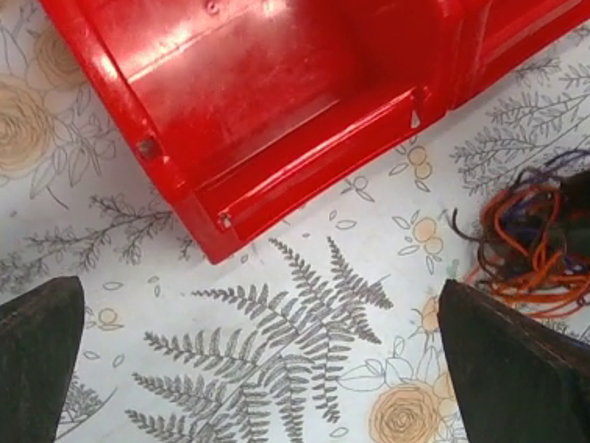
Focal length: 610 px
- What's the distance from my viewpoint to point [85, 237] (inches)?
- 10.3 in
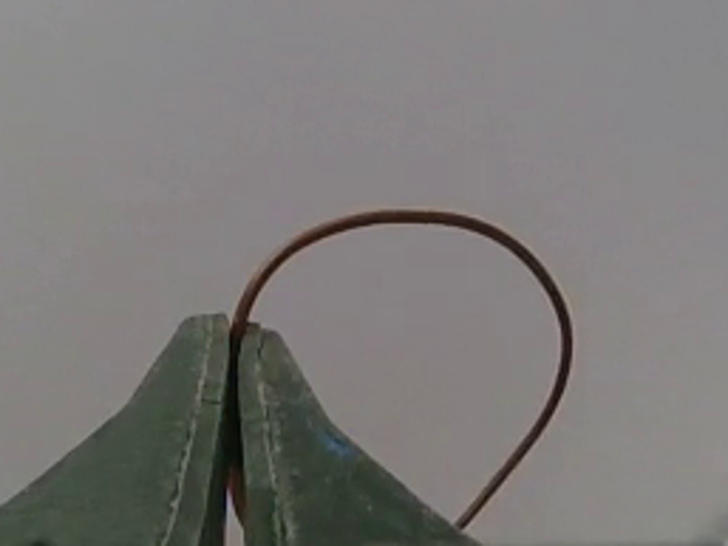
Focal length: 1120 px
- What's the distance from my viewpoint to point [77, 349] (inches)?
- 19.7 in
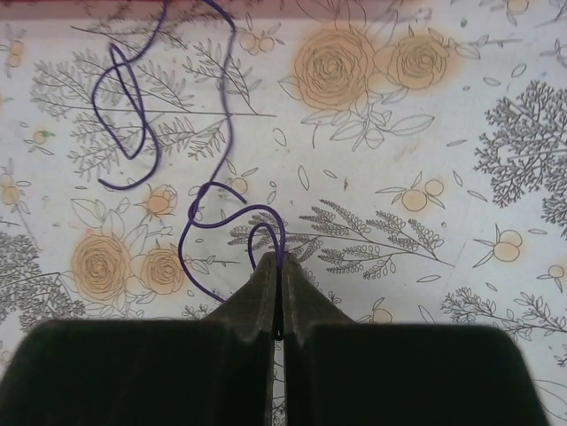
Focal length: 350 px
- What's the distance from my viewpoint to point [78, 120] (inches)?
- 8.1 in
